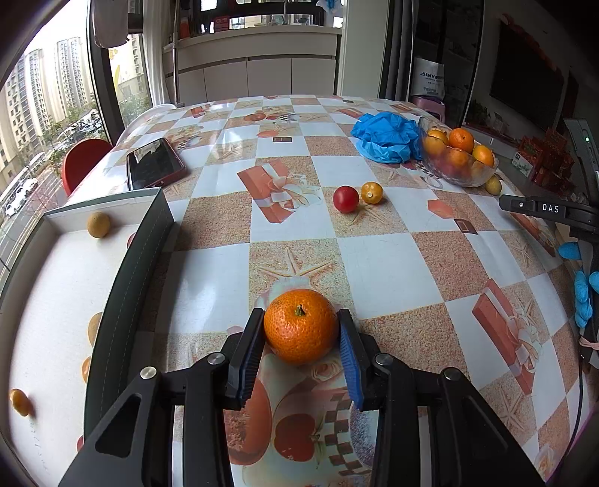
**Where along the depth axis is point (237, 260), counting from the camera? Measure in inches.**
6.0 in

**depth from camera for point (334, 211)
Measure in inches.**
7.4 in

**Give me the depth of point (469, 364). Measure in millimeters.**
105 mm

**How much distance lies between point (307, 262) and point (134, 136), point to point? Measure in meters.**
0.473 m

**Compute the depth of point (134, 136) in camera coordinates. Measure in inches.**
13.3 in

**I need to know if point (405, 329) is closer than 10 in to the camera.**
Yes

